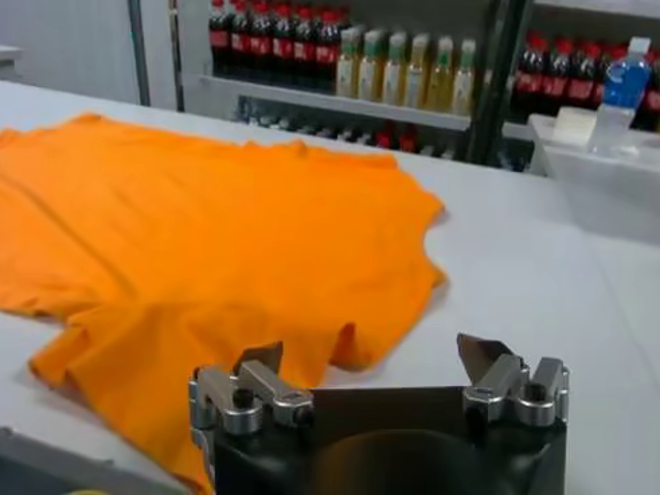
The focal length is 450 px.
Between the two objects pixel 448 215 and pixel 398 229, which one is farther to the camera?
pixel 448 215

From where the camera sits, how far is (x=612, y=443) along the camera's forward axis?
239mm

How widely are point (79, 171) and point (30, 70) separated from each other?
2342 millimetres

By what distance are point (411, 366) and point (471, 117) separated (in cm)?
117.2

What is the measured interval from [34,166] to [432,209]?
45.1 cm

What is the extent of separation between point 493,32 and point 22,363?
1.23 m

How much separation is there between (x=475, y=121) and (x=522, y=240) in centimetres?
87.7

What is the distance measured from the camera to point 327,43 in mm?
1354

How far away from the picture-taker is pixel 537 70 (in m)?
1.20

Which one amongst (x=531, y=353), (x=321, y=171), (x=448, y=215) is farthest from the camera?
(x=321, y=171)

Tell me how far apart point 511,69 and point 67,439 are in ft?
4.04

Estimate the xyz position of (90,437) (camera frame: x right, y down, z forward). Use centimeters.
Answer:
(-12.0, 9.6, 23.1)

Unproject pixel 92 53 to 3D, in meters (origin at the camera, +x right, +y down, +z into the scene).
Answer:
(-1.131, -0.926, 2.214)

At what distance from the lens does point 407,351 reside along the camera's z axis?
298 millimetres

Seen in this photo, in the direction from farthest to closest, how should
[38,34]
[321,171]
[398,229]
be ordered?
[38,34] > [321,171] > [398,229]

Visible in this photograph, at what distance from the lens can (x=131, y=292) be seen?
334 mm

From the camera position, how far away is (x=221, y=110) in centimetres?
180.1

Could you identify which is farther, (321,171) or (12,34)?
(12,34)

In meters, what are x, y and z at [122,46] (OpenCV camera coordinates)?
(-0.960, -0.936, 2.152)

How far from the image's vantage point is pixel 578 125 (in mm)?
972

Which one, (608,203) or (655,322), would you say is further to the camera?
(608,203)

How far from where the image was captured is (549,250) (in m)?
0.44

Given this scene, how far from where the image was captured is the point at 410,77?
4.296 feet
